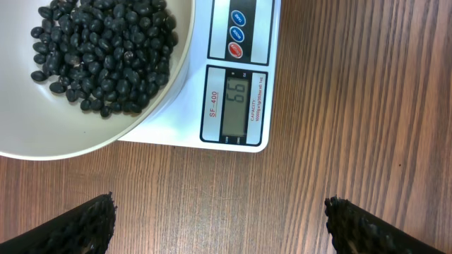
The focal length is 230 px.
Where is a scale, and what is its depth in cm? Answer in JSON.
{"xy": [217, 116], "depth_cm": 20.2}
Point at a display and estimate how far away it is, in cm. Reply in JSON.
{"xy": [234, 116], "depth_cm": 20.4}
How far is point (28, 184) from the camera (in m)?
0.227
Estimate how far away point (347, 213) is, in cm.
8.7
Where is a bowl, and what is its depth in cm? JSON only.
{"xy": [49, 131], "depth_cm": 16.0}
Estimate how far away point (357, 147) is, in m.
0.219
